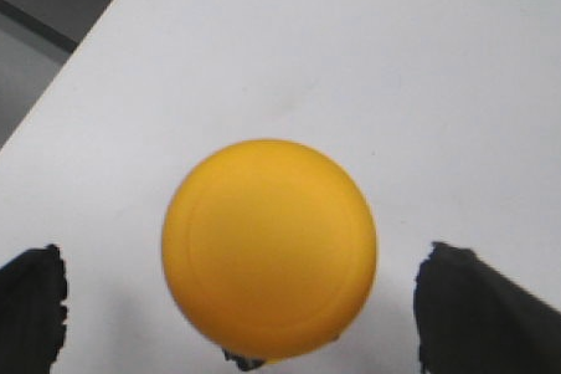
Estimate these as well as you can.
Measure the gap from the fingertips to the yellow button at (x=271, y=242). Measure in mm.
The yellow button at (x=271, y=242) is 19 mm away.
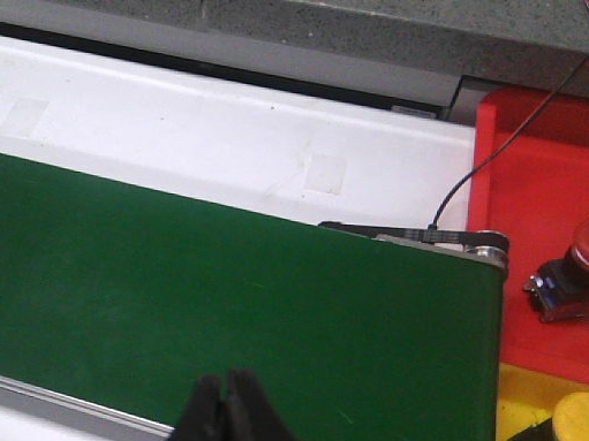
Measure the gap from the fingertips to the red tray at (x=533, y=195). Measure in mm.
The red tray at (x=533, y=195) is 418 mm away.
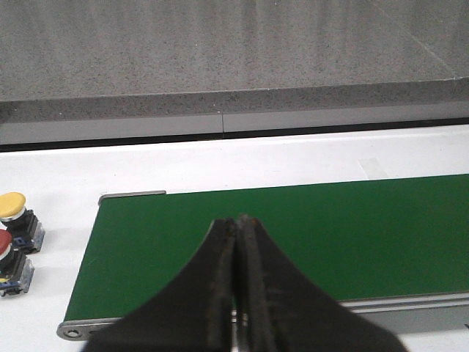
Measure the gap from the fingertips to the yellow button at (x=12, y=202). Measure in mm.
The yellow button at (x=12, y=202) is 396 mm away.
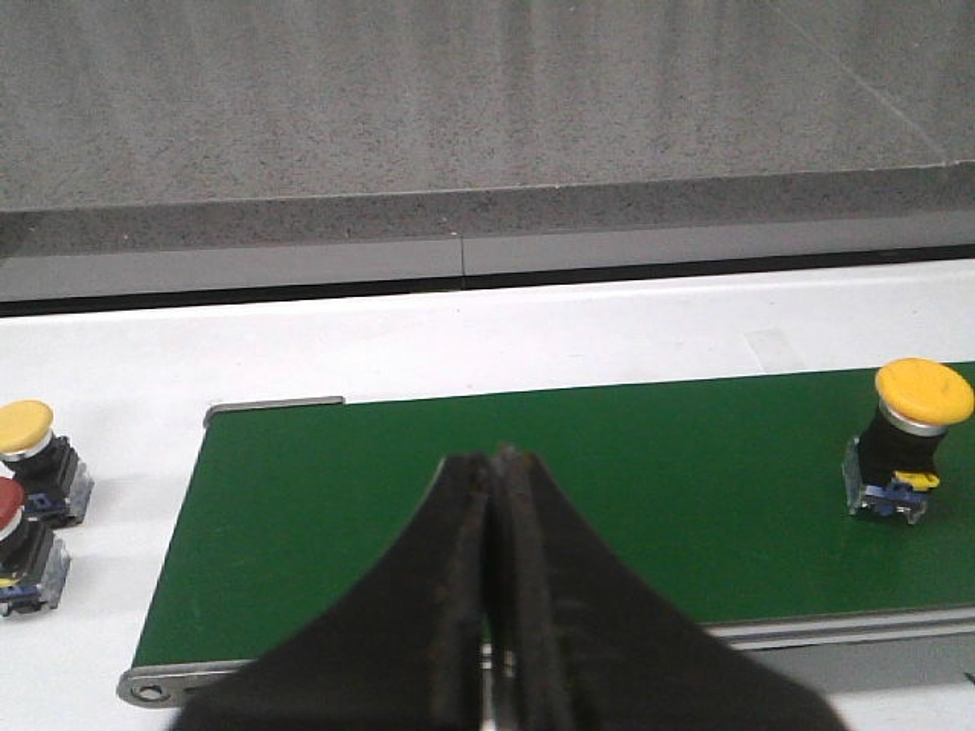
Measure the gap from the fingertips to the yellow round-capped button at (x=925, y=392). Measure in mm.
The yellow round-capped button at (x=925, y=392) is 292 mm away.
